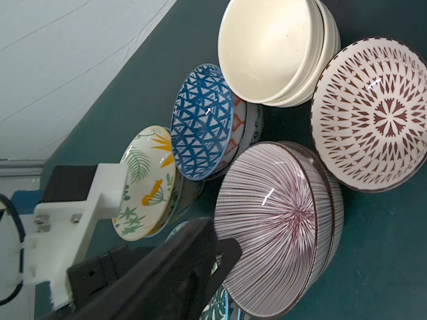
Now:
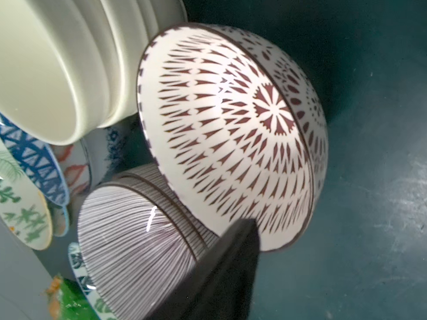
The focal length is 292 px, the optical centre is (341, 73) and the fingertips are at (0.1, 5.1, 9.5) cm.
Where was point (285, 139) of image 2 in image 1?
[393, 139]
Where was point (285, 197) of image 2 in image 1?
[392, 171]
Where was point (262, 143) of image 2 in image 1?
[374, 142]
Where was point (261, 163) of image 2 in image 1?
[372, 155]
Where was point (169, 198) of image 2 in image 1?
[307, 158]
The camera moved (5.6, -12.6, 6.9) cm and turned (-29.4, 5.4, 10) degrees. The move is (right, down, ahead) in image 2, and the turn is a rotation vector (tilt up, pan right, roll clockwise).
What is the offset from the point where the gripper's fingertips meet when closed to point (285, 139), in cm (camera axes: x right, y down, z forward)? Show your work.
In image 1: (393, 139)
Lens distortion: small
With the camera's turn undone = (393, 139) rotated by (29.4, -5.4, -10) degrees = (363, -22)
Disparity in y = -22 - 139 = -161 px
Pixels from centre = -22 - 73 = -95 px
Depth = (focal length * move down - pixels from centre * move ahead) / disparity = (292 * (-12.6) - (-95) * 6.9) / (-161) = (-3679.2 - (-655.5)) / (-161) = -3023.7 / (-161) = 18.8 cm
Right of the camera ~ -3.6 cm
Down from the camera ~ 4.0 cm
From the fingertips = (right, down, depth) - fingertips = (-3.6, 4.0, 18.8) - (0.1, 5.1, 9.5) = (-3.7, -1.1, 9.3) cm
Would the fingertips close on that exact spot? no
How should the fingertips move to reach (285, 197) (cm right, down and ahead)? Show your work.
In image 1: (392, 171)
Lens distortion: small
With the camera's turn undone = (392, 171) rotated by (29.4, -5.4, -10) degrees = (365, 10)
Disparity in y = 10 - 197 = -187 px
Pixels from centre = 10 - 73 = -63 px
Depth = (focal length * move down - pixels from centre * move ahead) / disparity = (292 * (-12.6) - (-63) * 6.9) / (-187) = (-3679.2 - (-434.7)) / (-187) = -3244.5 / (-187) = 17.4 cm
Right of the camera ~ -3.3 cm
Down from the camera ~ 6.9 cm
From the fingertips = (right, down, depth) - fingertips = (-3.3, 6.9, 17.4) - (0.1, 5.1, 9.5) = (-3.4, 1.8, 7.9) cm
Would the fingertips close on that exact spot? no
